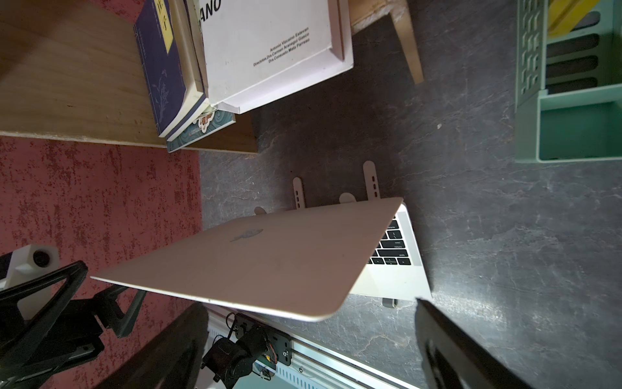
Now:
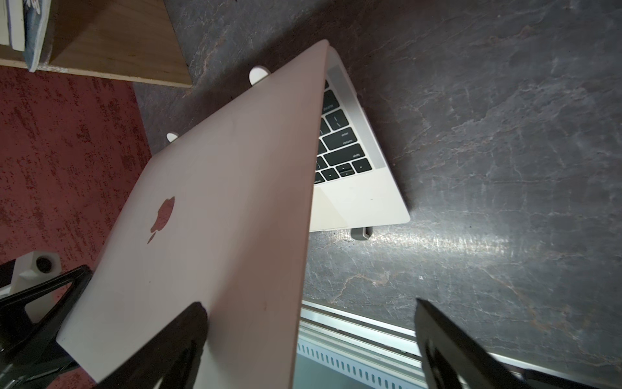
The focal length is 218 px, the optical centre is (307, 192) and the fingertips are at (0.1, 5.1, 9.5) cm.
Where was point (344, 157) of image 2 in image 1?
[392, 254]
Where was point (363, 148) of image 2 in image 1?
[408, 252]
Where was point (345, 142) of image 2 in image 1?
[396, 246]
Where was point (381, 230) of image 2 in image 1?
[406, 303]
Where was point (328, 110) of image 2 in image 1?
[390, 228]
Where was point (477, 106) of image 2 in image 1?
[486, 230]
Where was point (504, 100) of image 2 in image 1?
[505, 231]
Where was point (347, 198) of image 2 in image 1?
[386, 277]
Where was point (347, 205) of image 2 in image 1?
[384, 282]
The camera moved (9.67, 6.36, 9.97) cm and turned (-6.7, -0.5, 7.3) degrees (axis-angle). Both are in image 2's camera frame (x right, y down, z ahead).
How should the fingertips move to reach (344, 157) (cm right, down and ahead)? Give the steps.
Same point in image 1: (392, 254)
Lens distortion: small, but non-square pixels can throw off triangulation
Estimated depth ≈ 22.4 cm
Right of the camera ≈ 3.8 cm
Down from the camera ≈ -3.3 cm
From the fingertips = (right, down, depth) − fingertips = (3.8, -3.3, 22.4) − (0.1, 5.1, 9.5) = (3.7, -8.4, 12.9) cm
Would closing now pinch that exact spot? no
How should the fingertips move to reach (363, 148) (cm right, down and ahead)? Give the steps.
Same point in image 1: (408, 252)
Lens distortion: small, but non-square pixels can throw off triangulation
Estimated depth ≈ 21.1 cm
Right of the camera ≈ 5.5 cm
Down from the camera ≈ -3.9 cm
From the fingertips = (right, down, depth) − fingertips = (5.5, -3.9, 21.1) − (0.1, 5.1, 9.5) = (5.4, -9.0, 11.6) cm
Would closing now pinch that exact spot? no
